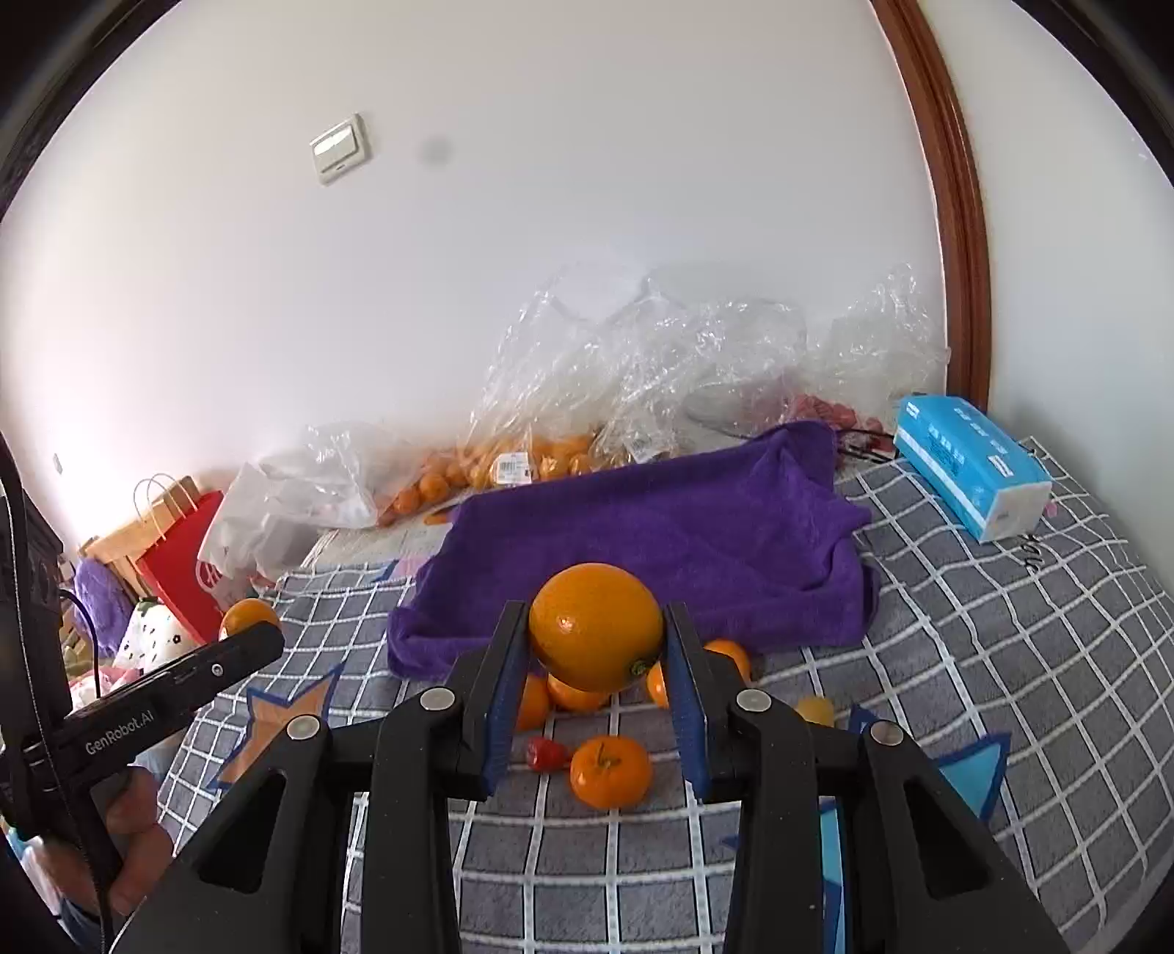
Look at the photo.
> Moving the blue tissue pack seen at (980, 475) away from the photo's centre by pulling: which side is the puller on, right or left?
Options: left | right
right
> Which side of the blue tissue pack seen at (980, 475) is the round orange seen at (596, 627) on, left or right?
Options: right | left
left
> Which of the blue tissue pack seen at (980, 475) or the round orange seen at (596, 627) leaves more empty space between itself and the top of the image?
Options: the round orange | the blue tissue pack
the round orange
> To stretch a string straight from the camera to one object, which needs the longer string, the blue tissue pack seen at (980, 475) or the round orange seen at (596, 627)?
Options: the round orange | the blue tissue pack
the blue tissue pack
